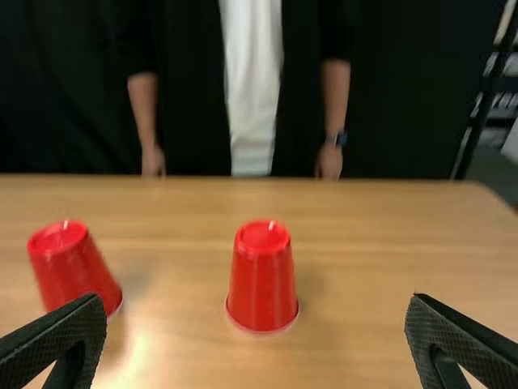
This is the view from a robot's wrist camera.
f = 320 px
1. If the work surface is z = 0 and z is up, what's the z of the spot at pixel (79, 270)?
Approx. 80 mm
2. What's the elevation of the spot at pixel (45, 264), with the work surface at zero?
Approx. 99 mm
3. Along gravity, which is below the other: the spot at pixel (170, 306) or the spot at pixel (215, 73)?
The spot at pixel (170, 306)
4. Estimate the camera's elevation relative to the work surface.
Approx. 332 mm
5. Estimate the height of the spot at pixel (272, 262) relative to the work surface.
Approx. 101 mm
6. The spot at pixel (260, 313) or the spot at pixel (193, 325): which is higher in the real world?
The spot at pixel (260, 313)
